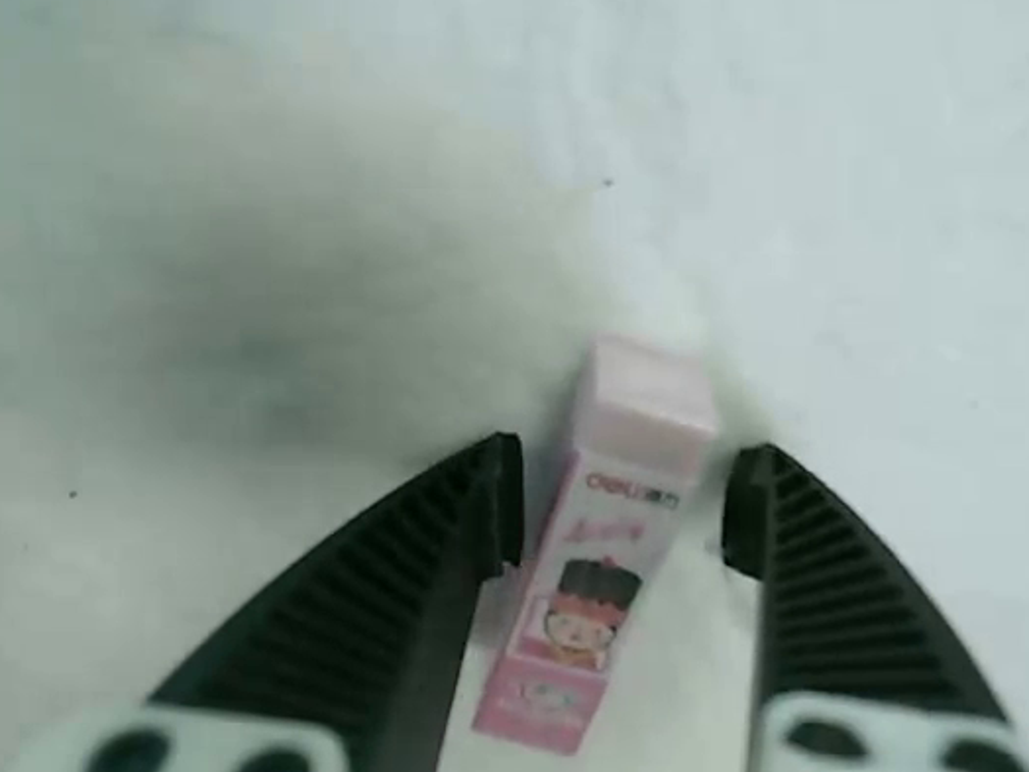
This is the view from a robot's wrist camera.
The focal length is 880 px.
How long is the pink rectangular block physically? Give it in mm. 66
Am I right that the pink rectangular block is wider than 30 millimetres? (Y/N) N
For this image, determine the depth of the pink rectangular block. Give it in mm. 119
